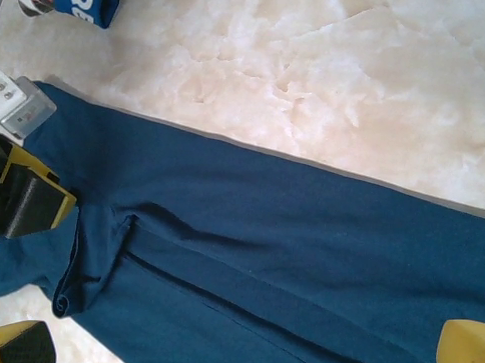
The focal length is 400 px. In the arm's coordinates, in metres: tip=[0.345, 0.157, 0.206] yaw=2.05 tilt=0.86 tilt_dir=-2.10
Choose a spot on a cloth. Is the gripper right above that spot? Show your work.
Cloth: pixel (278, 292)
Going straight down, the gripper lands at: (398, 309)
Error right in the picture: about -0.086 m
Error up in the picture: about 0.011 m
Picture right, in the arm's axes = (cos(yaw), sin(yaw)) = (cos(2.05), sin(2.05)) = (-0.461, 0.887)
Picture up, in the arm's axes = (-sin(yaw), cos(yaw)) = (-0.887, -0.461)
Move = error right * picture right + error up * picture up = -0.086 * (-0.461, 0.887) + 0.011 * (-0.887, -0.461) = (0.030, -0.081) m
Goal = tip + move = (0.345, 0.157) + (0.030, -0.081) = (0.375, 0.076) m
Length of the move = sqrt(0.030^2 + (-0.081)^2) = 0.086 m
Lined up (within 0.02 m)? 0.086 >= 0.02, so no
